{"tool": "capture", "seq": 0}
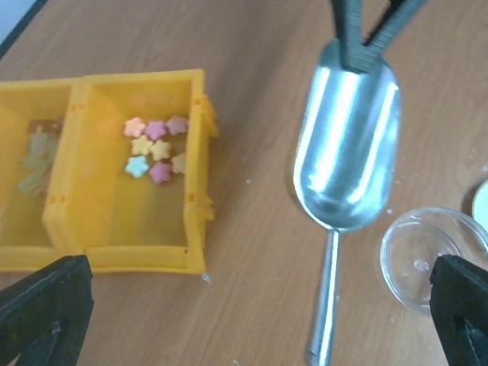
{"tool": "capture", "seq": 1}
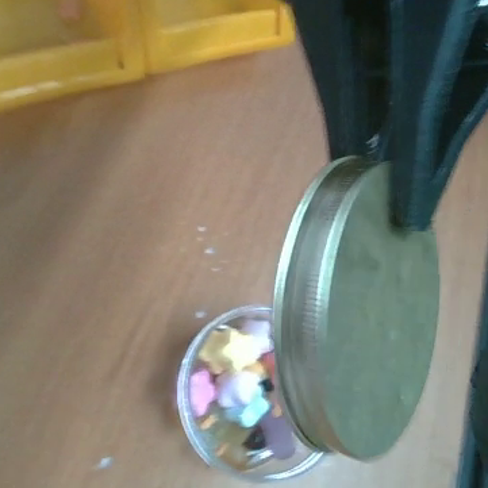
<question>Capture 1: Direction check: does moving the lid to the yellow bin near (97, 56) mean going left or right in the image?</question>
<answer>left</answer>
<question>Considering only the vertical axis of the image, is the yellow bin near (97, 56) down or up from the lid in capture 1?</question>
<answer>up</answer>
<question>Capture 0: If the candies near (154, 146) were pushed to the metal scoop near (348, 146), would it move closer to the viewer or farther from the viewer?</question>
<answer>closer</answer>
